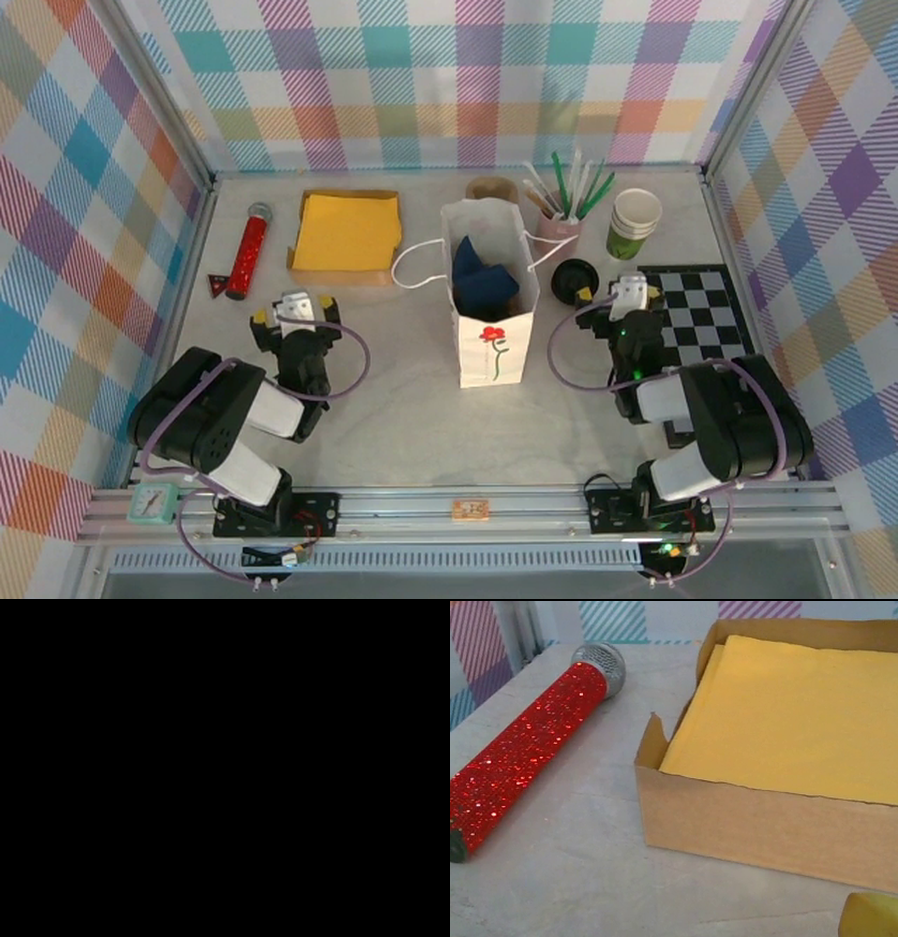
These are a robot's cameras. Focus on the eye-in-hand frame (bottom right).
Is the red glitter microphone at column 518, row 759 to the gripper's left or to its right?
Left.
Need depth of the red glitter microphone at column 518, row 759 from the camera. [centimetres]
27.2 cm.
